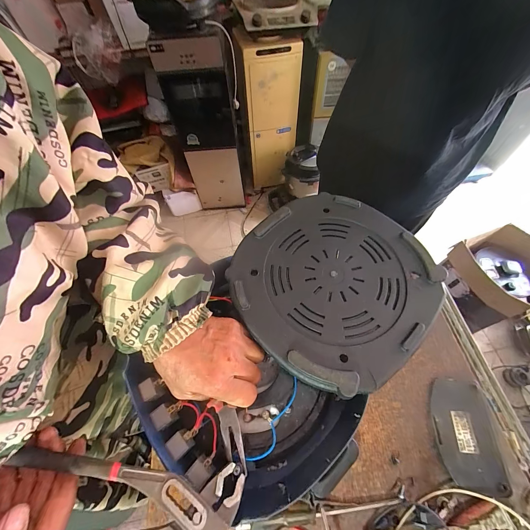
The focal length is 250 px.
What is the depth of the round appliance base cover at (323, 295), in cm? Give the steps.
Edge pixels: (262, 220), (405, 364)
True size ≈ 26.4 cm
Apparent size = sqrt((405 - 262)^2 + (364 - 220)^2) = 203 px
Depth = focal length * true size / apparent size = 250 * 26.4 / 203 = 32.5 cm
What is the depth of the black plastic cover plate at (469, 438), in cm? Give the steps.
Edge pixels: (449, 378), (485, 494)
True size ≈ 20.5 cm
Apparent size = sqrt((485 - 449)^2 + (494 - 378)^2) = 121 px
Depth = focal length * true size / apparent size = 250 * 20.5 / 121 = 42.4 cm
